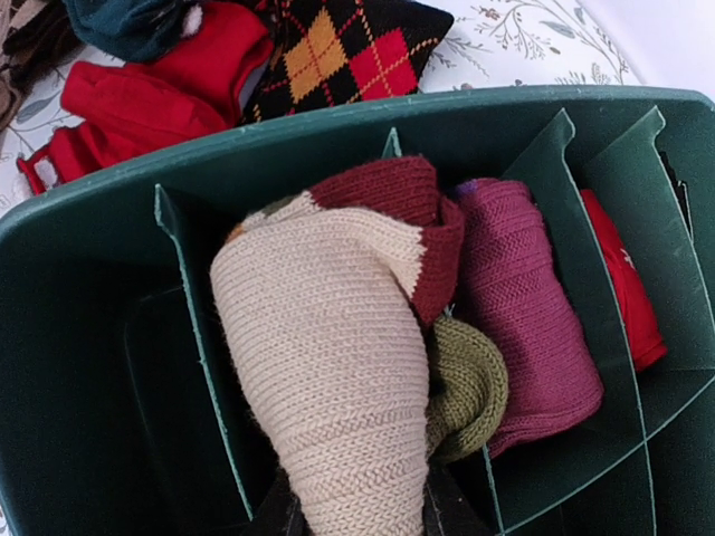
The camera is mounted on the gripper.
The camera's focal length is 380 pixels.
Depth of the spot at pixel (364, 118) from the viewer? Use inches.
3.6 inches
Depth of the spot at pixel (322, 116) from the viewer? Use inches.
3.5 inches
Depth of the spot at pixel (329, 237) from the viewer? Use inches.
3.3 inches
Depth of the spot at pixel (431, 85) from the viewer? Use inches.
7.1 inches
